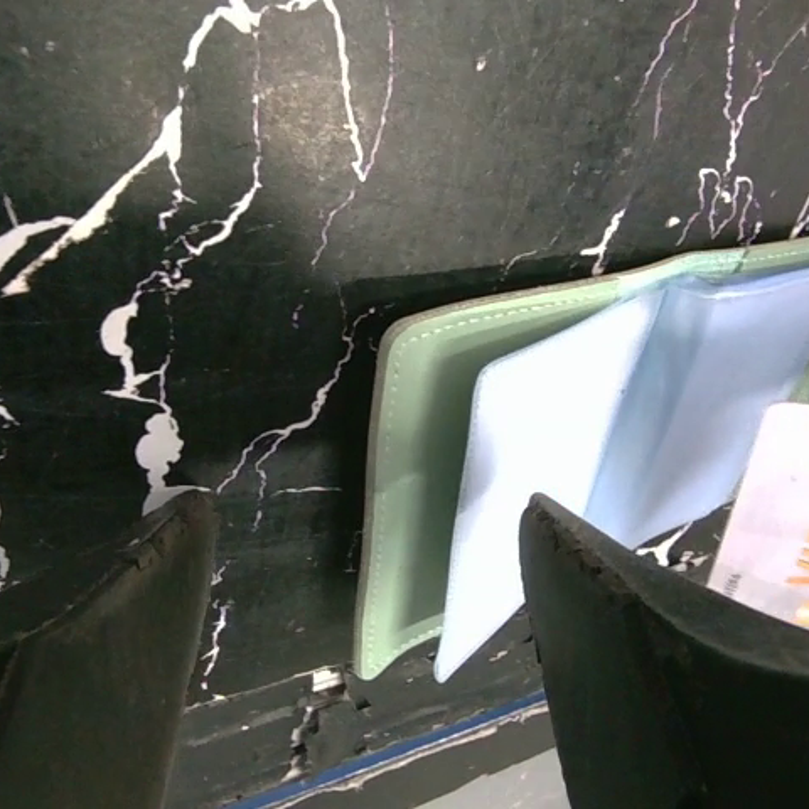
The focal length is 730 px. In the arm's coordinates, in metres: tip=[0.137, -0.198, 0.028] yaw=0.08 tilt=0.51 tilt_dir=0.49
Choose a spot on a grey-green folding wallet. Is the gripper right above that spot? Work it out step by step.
Grey-green folding wallet: at (442, 344)
Where the gripper would land: (354, 489)
Offset right in the image ≈ 0.019 m
Offset up in the image ≈ 0.031 m
Image right, in the arm's axes = (cos(yaw), sin(yaw)) = (cos(0.08), sin(0.08)) = (0.997, 0.080)
Image up, in the arm's axes = (-sin(yaw), cos(yaw)) = (-0.080, 0.997)
Move = offset right · image right + offset up · image up = 0.019 · (0.997, 0.080) + 0.031 · (-0.080, 0.997) = (0.016, 0.032) m
Target = tip + move = (0.137, -0.198) + (0.016, 0.032) = (0.153, -0.166) m
Distance to move = √(0.016² + 0.032²) = 0.036 m
Lined up (within 0.02 m)? 0.036 ≥ 0.02, so no
